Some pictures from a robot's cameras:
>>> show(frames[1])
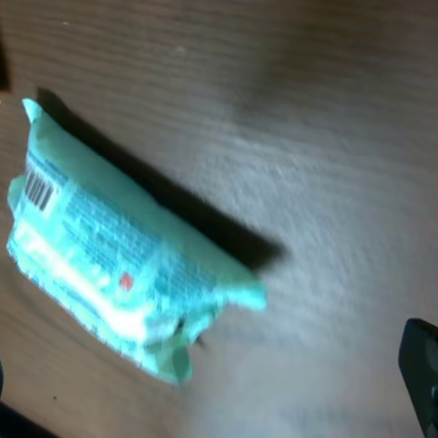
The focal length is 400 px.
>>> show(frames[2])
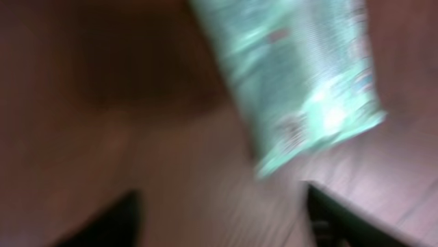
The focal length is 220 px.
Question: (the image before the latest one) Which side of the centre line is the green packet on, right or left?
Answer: Left.

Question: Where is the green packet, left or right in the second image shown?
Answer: Right.

